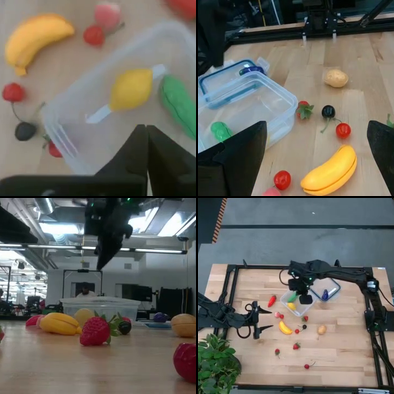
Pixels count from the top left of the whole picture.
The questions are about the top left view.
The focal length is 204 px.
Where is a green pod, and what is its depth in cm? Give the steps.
Position in the image: (184, 109)
Edge pixels: (172, 117), (194, 102)
Size in the image = sqrt((194 - 172)**2 + (117 - 102)**2) = 27 px
True size ~ 3.0 cm
Distance from the camera = focal length * true size / size in the image = 204 * 3.0 / 27 = 22.7 cm
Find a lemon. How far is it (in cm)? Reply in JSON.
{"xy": [130, 88], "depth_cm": 22.0}
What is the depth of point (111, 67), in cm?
26.3
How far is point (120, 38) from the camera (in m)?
0.262
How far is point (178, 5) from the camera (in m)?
0.246
